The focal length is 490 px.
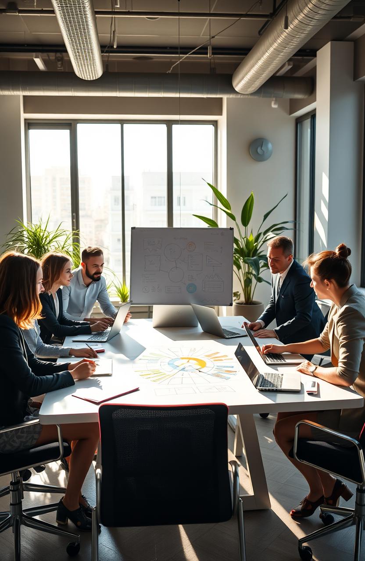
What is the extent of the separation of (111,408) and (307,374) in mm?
1160

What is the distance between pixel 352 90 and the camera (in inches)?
199

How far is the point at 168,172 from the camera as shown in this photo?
665 centimetres

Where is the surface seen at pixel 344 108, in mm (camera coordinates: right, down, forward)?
(1680, -1794, 5051)

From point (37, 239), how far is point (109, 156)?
1.85m

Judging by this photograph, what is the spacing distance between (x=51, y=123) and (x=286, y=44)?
3521 millimetres

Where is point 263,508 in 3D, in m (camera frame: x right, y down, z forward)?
(0.42, 1.19, 2.54)

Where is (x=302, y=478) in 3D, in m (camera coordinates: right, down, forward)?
(0.71, 1.16, 2.85)

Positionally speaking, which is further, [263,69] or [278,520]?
[263,69]

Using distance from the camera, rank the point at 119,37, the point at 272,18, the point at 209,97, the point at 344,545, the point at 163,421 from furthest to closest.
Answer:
the point at 209,97, the point at 119,37, the point at 272,18, the point at 344,545, the point at 163,421

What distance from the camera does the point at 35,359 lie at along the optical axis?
7.90 feet

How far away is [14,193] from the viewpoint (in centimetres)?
602

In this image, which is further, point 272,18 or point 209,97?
point 209,97

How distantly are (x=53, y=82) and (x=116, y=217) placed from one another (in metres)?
1.93

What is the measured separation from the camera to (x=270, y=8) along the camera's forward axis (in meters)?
4.61

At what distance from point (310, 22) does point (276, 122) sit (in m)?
2.69

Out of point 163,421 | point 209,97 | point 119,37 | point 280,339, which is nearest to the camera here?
point 163,421

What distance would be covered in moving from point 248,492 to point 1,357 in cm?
154

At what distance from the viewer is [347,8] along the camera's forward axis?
4.40 m

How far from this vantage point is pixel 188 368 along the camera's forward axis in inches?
95.9

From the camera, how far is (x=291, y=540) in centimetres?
228

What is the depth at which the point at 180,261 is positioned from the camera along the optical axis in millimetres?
3576

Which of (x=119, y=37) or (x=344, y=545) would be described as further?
(x=119, y=37)
